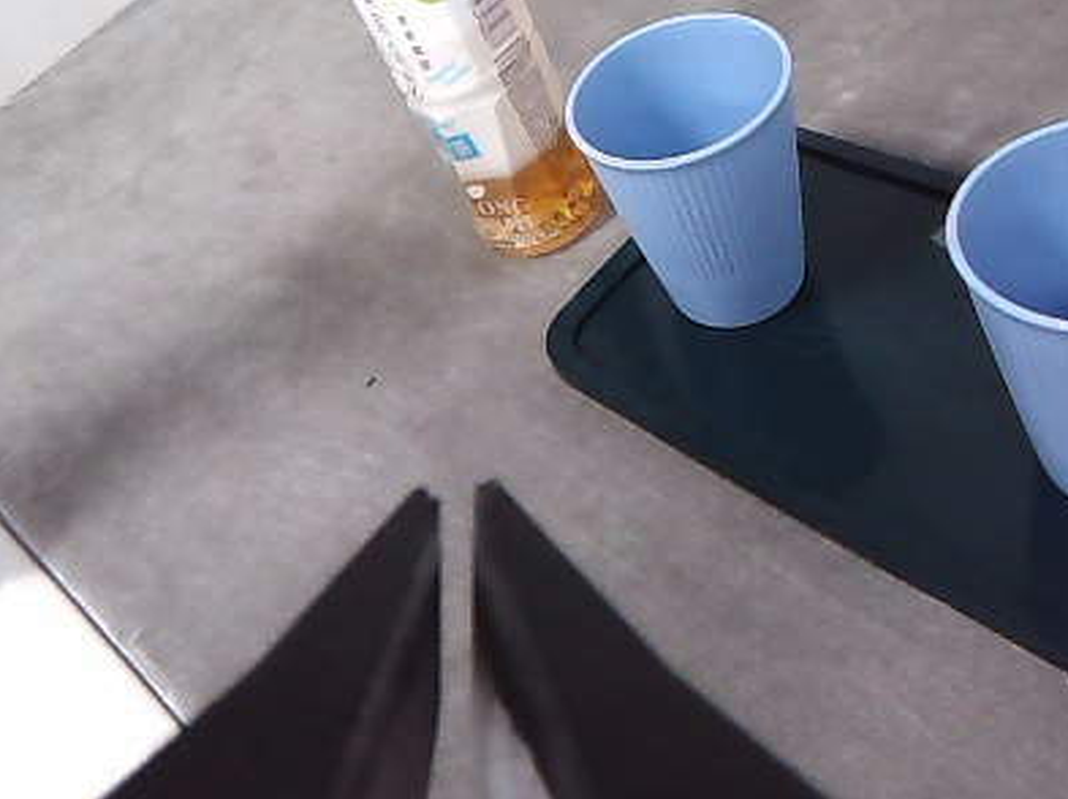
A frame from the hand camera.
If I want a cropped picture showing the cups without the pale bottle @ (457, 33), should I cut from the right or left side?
left

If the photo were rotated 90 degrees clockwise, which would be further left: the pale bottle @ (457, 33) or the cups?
the cups

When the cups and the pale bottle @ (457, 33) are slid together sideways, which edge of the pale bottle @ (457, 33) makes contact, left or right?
right

